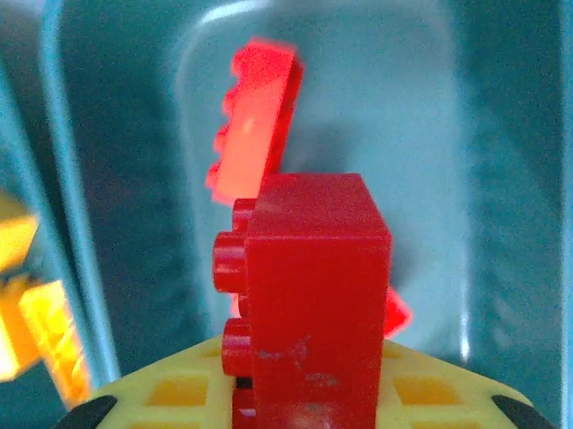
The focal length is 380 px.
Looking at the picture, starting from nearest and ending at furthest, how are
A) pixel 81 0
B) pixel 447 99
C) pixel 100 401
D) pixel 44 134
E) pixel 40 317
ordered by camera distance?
pixel 100 401 < pixel 81 0 < pixel 44 134 < pixel 447 99 < pixel 40 317

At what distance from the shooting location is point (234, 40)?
179 millimetres

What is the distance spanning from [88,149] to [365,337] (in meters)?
0.124

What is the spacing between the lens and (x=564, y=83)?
109 millimetres

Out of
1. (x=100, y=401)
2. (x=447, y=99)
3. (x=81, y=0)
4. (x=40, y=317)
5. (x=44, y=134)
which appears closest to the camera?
(x=100, y=401)

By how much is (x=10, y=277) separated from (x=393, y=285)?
0.694 feet

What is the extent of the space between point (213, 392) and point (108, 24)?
135 mm

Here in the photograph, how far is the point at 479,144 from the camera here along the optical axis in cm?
16.2

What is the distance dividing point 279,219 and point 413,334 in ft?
0.530

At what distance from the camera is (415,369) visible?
7.0cm

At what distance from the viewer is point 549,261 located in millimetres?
125

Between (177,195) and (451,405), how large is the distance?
155mm

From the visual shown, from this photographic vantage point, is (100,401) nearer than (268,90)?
Yes

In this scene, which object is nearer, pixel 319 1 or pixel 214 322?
pixel 319 1

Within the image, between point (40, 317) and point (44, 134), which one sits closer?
point (44, 134)

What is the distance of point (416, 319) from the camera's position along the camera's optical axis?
0.622 ft

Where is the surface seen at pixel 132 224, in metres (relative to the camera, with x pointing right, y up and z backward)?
(-0.063, -0.004, -0.158)

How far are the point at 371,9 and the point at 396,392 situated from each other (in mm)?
161

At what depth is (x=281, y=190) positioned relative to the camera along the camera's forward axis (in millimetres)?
70

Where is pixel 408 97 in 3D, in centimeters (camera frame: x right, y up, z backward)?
(5.6, 5.4, -17.2)

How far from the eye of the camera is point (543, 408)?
0.435 ft

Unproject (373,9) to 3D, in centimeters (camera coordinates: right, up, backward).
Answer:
(3.9, 9.1, -16.7)

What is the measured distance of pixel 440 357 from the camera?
19.1cm
